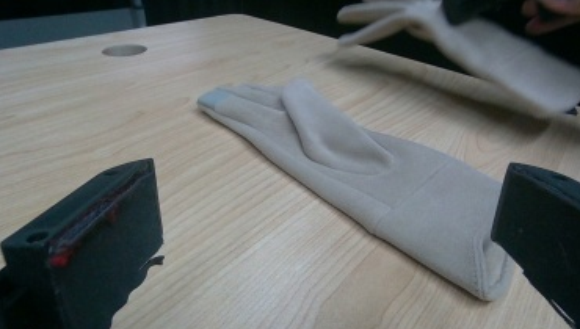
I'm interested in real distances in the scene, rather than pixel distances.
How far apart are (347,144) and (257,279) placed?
0.407 ft

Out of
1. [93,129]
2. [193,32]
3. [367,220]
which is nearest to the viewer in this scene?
[367,220]

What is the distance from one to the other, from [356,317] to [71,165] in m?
0.19

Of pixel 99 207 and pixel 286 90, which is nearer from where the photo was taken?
pixel 99 207

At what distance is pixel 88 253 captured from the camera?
6.3 cm

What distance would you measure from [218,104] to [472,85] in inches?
10.86

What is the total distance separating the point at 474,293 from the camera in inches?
5.96

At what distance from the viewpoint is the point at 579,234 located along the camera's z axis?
65 millimetres

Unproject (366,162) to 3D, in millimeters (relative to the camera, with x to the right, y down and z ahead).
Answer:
(53, -2, 235)

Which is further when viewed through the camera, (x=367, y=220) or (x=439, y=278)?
(x=367, y=220)

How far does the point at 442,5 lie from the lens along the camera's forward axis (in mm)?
305

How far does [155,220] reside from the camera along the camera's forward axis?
8.8 centimetres

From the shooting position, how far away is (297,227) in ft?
0.60

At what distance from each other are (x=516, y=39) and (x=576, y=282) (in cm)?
28.6

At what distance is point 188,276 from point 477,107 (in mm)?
297

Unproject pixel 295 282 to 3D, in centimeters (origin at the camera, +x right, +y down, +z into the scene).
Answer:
(0.3, 5.3, 15.3)

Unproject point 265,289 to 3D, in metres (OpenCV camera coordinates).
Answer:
(-0.011, 0.055, 0.150)

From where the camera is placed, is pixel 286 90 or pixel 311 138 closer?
pixel 311 138

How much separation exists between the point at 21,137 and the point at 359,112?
25.9 cm

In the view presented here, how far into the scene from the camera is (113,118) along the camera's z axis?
0.886ft

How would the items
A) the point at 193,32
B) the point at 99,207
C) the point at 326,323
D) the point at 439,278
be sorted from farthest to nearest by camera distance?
1. the point at 193,32
2. the point at 439,278
3. the point at 326,323
4. the point at 99,207

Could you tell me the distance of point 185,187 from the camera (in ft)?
0.67

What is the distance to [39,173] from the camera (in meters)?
0.21
